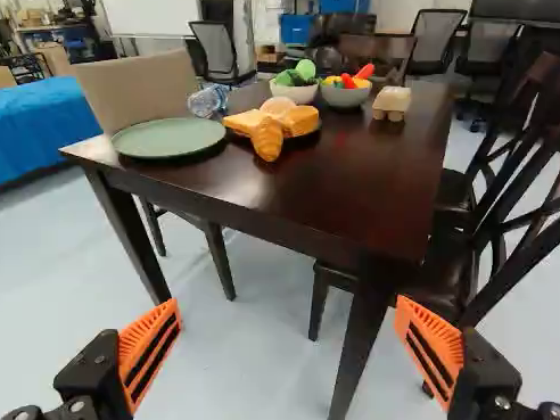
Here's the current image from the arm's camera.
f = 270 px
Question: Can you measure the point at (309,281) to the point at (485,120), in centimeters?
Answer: about 286.0 cm

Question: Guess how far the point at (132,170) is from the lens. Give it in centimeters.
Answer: about 54.1 cm

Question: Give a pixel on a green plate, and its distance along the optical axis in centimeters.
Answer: (170,138), 67.7 cm

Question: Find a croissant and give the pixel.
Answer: (268,140)

